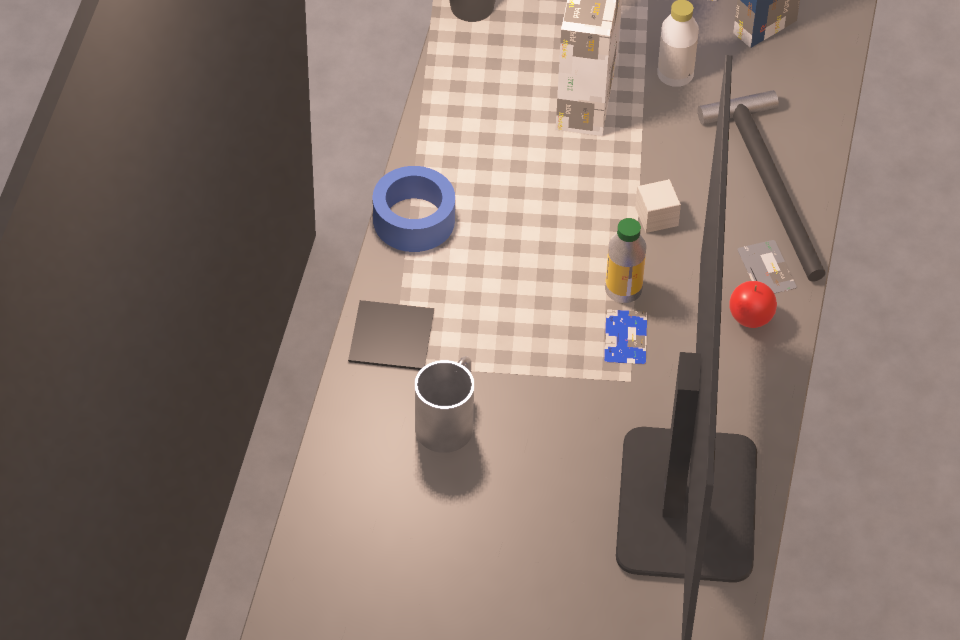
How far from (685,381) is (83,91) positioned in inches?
30.90

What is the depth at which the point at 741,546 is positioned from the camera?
3.53m

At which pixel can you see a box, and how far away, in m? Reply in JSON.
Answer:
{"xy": [587, 64], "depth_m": 3.839}

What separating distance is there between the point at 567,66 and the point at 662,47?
0.18m

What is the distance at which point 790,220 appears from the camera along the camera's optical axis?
12.569 ft

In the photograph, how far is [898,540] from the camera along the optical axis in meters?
4.67

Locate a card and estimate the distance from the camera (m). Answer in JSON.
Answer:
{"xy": [625, 336], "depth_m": 3.736}

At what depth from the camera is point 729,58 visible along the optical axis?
3.37 meters

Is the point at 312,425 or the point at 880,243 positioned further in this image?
the point at 880,243

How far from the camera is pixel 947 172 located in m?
5.16

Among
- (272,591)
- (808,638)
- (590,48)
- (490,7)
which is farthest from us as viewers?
(808,638)

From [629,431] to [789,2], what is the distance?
75.9 cm

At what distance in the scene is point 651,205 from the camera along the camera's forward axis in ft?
12.51

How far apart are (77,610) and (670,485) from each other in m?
0.84

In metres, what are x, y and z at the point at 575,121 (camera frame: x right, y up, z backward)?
(0.132, 0.274, -3.934)

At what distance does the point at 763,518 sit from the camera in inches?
140.44

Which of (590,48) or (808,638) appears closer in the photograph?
(590,48)

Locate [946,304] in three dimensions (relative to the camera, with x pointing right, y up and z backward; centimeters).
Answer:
(81.3, 2.7, -497.2)

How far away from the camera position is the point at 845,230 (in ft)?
16.64
